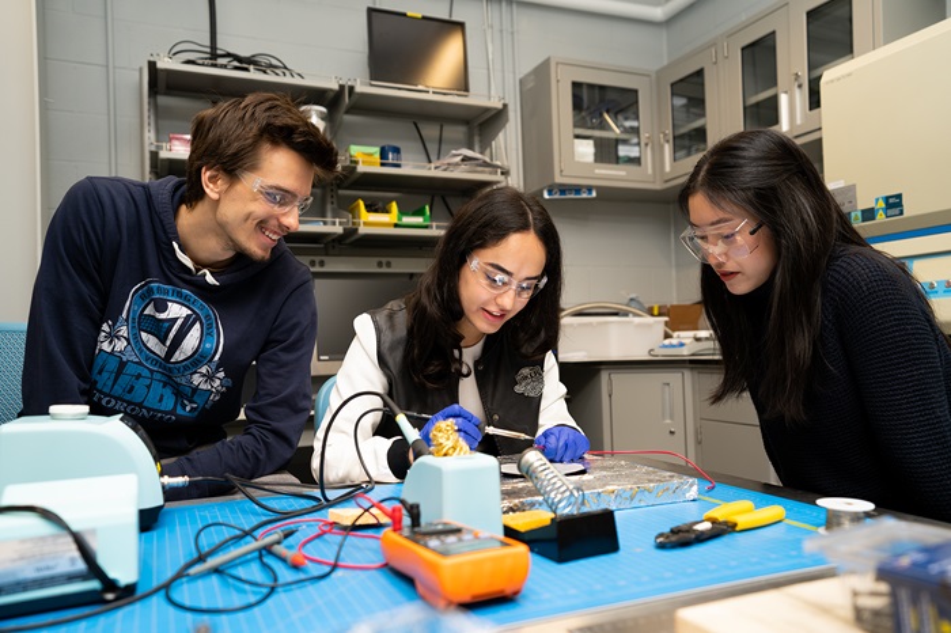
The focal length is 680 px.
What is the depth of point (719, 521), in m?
0.79
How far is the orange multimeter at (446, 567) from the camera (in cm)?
56.9
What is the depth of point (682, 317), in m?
3.40
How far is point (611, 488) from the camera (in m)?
0.92
